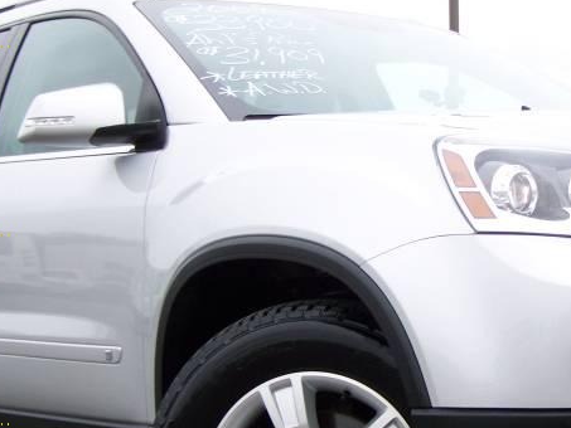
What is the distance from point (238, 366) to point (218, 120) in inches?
27.5

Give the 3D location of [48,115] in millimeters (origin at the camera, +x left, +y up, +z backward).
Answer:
(620, 258, -3437)

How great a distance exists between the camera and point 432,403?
8.39 feet

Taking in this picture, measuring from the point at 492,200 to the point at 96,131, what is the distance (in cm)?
118

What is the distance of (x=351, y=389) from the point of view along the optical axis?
277 cm

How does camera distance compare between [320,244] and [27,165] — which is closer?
[320,244]

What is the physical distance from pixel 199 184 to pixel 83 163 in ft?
1.92

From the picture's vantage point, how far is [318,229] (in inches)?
111

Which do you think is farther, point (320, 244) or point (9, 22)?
point (9, 22)

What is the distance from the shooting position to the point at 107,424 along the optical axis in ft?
11.4

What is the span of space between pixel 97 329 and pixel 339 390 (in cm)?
93

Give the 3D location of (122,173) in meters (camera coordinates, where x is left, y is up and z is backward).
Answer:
(0.43, 0.11, -3.48)

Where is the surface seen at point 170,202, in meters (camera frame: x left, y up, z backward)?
(0.29, 0.03, -3.27)

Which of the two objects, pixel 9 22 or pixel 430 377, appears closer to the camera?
pixel 430 377

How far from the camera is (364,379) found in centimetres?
274

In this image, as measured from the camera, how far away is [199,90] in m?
3.40

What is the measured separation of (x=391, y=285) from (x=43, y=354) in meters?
1.40

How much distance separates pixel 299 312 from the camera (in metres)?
2.90

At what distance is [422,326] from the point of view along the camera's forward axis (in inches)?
102

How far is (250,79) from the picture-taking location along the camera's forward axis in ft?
11.5

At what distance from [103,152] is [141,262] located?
42 cm
